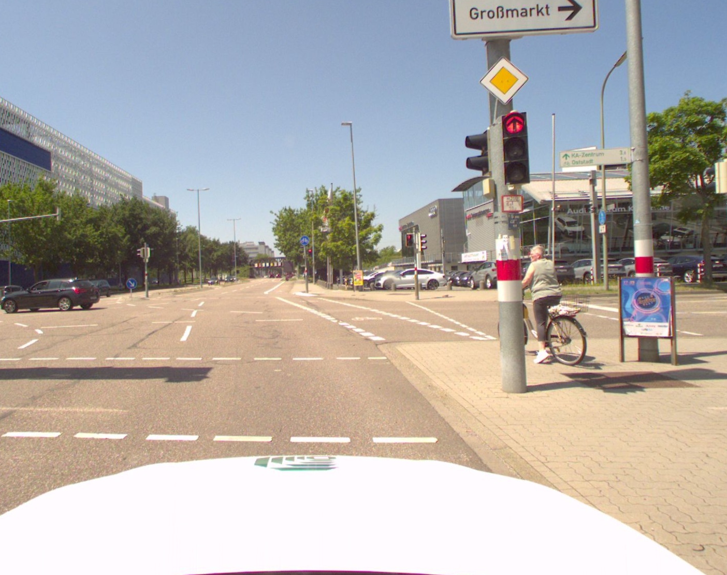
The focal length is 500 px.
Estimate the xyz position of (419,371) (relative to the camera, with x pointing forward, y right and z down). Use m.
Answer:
(7.55, 0.76, 1.19)

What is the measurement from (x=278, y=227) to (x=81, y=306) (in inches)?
1912

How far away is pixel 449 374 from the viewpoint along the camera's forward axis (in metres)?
7.23

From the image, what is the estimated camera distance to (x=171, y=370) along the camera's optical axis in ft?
23.8

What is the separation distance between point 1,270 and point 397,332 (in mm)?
77261

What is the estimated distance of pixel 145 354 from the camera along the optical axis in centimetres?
866

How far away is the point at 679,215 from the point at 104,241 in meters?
63.9

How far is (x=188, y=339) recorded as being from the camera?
422 inches

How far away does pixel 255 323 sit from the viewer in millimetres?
13772

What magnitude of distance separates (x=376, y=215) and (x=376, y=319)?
20.0 m

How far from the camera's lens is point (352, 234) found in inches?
1306

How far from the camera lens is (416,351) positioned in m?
9.04

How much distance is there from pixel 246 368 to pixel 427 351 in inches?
126

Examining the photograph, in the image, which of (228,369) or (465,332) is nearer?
(228,369)

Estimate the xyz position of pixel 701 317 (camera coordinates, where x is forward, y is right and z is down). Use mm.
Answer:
(13800, 8135, 706)

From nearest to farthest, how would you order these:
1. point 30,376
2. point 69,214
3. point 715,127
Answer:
point 30,376 → point 715,127 → point 69,214

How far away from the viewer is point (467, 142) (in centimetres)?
661

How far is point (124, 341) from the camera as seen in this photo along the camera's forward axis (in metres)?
10.3

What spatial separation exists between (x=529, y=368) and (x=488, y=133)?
3.33m

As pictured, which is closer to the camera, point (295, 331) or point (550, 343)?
point (550, 343)

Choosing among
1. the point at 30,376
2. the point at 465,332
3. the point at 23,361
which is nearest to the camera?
the point at 30,376

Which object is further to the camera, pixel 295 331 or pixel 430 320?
pixel 430 320

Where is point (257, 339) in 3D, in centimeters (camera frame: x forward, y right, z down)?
(1058, -232, 110)
